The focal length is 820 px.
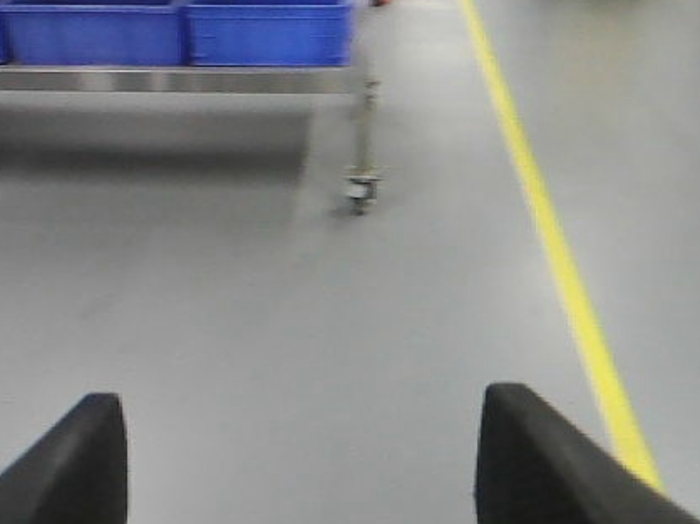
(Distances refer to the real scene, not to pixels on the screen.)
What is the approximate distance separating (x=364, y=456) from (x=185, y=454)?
0.327 m

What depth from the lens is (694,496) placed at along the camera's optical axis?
4.554ft

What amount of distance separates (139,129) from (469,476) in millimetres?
1842

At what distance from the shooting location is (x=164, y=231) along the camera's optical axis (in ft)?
7.428

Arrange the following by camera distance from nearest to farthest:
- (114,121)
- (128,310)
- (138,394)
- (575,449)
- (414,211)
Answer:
(575,449), (138,394), (128,310), (414,211), (114,121)

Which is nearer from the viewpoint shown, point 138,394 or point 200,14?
point 138,394

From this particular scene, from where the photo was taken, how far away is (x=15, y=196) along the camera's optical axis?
2.435 m

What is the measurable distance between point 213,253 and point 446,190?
707 millimetres

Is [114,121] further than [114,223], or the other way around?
[114,121]

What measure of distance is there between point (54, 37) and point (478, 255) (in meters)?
1.273

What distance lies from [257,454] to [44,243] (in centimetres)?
102.5

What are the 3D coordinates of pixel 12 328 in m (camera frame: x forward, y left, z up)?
(1.894, 0.789, -0.157)

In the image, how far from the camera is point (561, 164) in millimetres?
2522

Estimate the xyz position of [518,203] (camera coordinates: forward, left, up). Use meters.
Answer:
(2.274, -0.457, 0.160)

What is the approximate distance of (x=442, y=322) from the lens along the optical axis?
6.074 feet

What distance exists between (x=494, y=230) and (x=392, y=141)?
27.64 inches

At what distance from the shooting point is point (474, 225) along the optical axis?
7.245ft

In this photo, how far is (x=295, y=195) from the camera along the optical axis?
2.432 meters

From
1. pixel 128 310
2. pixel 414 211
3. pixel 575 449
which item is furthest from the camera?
pixel 414 211

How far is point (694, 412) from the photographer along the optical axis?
4.792ft

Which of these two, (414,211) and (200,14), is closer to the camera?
(200,14)

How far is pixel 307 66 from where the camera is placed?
193.3 cm

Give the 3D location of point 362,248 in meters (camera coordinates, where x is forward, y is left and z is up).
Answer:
(2.048, -0.030, 0.033)
